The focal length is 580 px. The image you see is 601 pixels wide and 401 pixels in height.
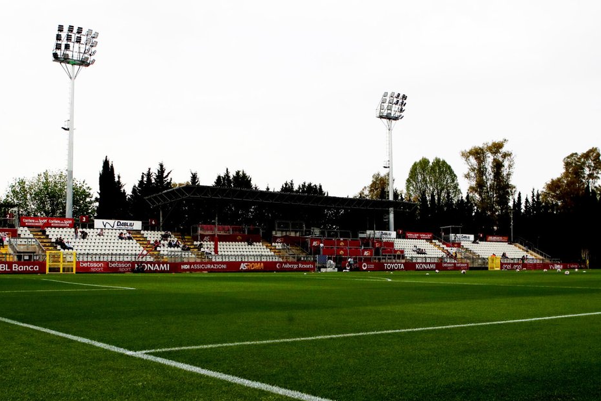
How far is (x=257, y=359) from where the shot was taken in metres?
5.08

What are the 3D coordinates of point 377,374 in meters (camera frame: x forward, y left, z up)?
(4.50, -0.59, -1.36)

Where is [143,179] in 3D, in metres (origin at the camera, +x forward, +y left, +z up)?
(72.48, 20.13, 2.67)

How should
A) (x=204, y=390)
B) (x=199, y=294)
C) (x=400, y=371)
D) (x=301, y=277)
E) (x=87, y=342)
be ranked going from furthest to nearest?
1. (x=301, y=277)
2. (x=199, y=294)
3. (x=87, y=342)
4. (x=400, y=371)
5. (x=204, y=390)

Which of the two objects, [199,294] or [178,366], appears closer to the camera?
[178,366]

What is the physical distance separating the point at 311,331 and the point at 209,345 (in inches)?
68.9

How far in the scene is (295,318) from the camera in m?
8.74

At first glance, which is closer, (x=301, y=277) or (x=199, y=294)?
(x=199, y=294)

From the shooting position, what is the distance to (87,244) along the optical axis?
37818 mm

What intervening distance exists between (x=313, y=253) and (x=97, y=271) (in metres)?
17.9

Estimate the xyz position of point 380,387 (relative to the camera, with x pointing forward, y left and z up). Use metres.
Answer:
(4.01, -0.55, -1.31)

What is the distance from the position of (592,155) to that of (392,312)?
65.9 meters

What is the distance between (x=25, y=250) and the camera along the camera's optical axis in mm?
34507

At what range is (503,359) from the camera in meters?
5.27

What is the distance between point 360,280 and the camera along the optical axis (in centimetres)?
2495

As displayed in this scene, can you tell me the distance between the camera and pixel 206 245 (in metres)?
42.2

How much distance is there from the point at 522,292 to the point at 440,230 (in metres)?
52.8

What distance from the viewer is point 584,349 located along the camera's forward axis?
5950mm

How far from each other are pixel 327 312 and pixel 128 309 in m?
3.52

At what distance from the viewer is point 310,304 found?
11553 millimetres

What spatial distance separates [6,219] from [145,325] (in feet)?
119

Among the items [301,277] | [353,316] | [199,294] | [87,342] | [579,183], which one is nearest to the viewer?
[87,342]

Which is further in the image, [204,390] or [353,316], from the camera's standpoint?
[353,316]
